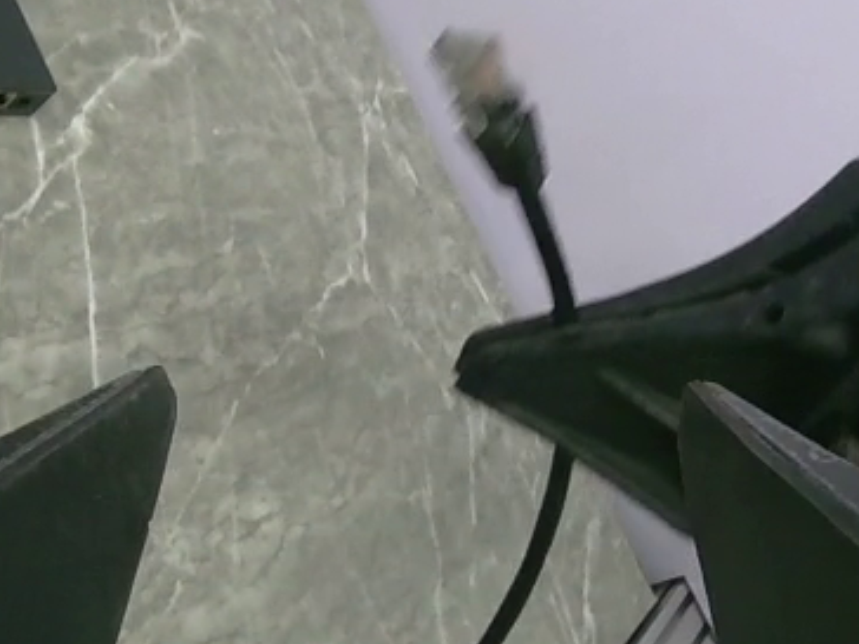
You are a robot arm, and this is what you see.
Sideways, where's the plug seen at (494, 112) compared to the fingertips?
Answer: right: 1.2 centimeters
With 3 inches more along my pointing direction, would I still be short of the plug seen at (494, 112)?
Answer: no
